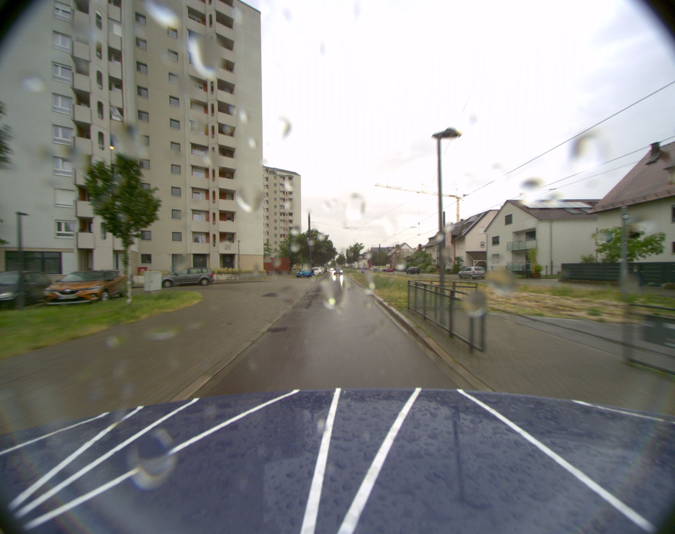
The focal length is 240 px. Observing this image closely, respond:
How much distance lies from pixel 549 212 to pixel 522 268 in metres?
7.81

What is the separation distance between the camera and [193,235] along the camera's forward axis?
2891 cm

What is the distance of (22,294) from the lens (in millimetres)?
9192

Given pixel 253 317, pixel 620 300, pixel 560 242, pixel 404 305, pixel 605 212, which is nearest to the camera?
pixel 253 317

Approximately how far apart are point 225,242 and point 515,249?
39.8 m

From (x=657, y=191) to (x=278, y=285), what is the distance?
30878mm

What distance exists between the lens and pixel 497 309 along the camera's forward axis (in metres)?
8.87

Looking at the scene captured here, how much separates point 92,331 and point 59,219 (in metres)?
23.1

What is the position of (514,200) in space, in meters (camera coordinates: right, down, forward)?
(25.16, -9.83, 33.96)

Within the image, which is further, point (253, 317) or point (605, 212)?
point (605, 212)

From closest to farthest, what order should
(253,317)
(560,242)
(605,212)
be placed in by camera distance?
(253,317) → (605,212) → (560,242)

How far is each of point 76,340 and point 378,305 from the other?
855cm

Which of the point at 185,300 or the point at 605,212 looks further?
the point at 605,212

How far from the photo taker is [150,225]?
821cm

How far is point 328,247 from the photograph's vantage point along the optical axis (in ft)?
162

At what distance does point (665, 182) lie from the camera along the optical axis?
18457 mm

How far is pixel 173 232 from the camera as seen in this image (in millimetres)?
27760

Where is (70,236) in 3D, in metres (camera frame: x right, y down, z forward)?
(-23.25, -2.86, 20.53)

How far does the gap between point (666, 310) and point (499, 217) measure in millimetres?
33483

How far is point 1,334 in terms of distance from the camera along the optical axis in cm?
605

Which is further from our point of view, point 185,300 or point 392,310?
point 185,300

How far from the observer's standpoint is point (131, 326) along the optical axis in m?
6.52

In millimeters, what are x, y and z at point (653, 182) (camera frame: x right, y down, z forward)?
(25778, -7146, 19420)
